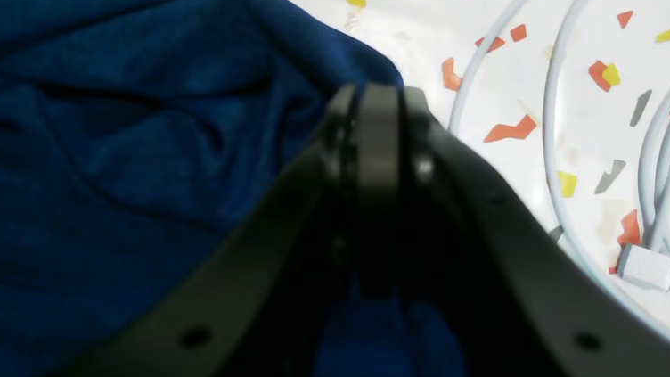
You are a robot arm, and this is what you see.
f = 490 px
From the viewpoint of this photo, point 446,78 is 18 centimeters away.
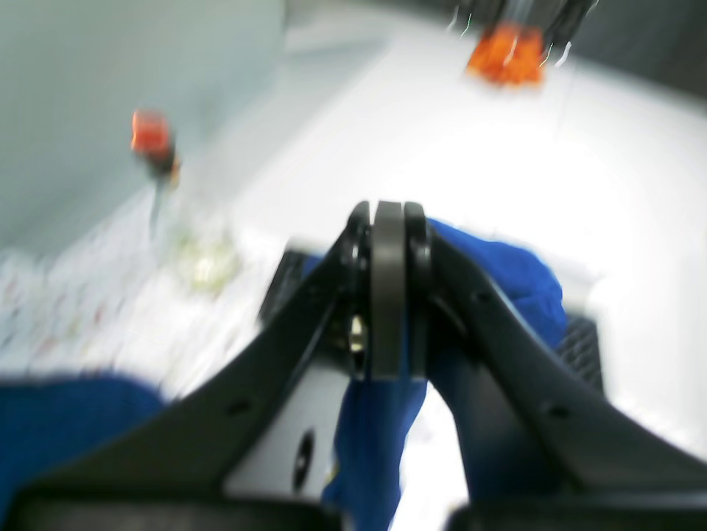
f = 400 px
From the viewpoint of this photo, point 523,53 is 95 centimeters away.
